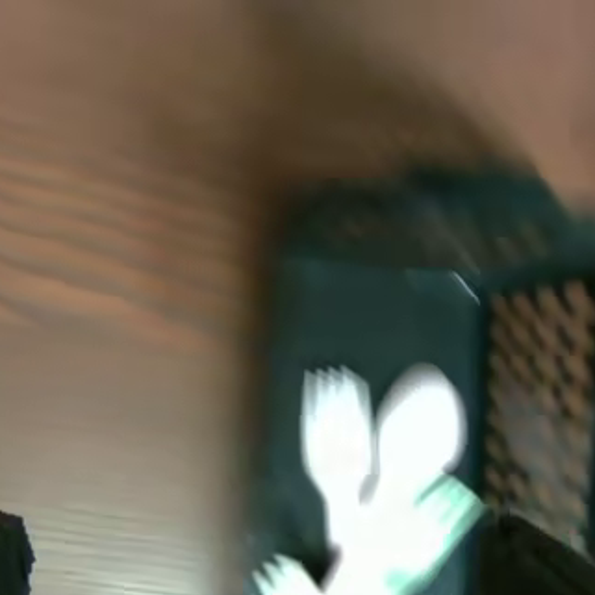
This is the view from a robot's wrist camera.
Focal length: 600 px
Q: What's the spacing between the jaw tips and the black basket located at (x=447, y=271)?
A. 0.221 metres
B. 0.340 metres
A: A
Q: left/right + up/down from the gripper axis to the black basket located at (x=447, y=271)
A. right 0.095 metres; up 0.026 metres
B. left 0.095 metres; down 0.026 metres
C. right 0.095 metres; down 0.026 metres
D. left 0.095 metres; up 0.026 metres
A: C
